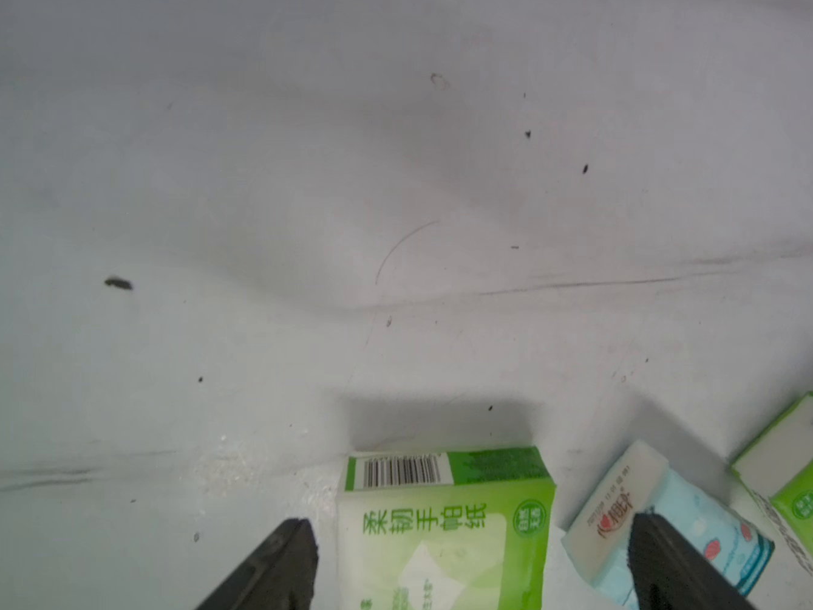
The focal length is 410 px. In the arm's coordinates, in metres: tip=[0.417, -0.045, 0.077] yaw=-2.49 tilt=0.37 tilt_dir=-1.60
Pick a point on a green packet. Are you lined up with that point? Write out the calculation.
Green packet: pixel (442, 518)
Where the gripper would land: (416, 412)
Error right in the image ≈ 0.004 m
Error up in the image ≈ -0.023 m
Image right, in the arm's axes = (cos(yaw), sin(yaw)) = (cos(-2.49), sin(-2.49)) = (-0.795, -0.606)
Image up, in the arm's axes = (-sin(yaw), cos(yaw)) = (0.606, -0.795)
Move = error right × image right + error up × image up = 0.004 × (-0.795, -0.606) + (-0.023) × (0.606, -0.795) = (-0.017, 0.016) m
New position = tip + move = (0.417, -0.045) + (-0.017, 0.016) = (0.400, -0.029) m
Length of the move = √((-0.017)² + 0.016²) = 0.023 m
Lined up (within 0.02 m)? 0.023 ≥ 0.02, so no
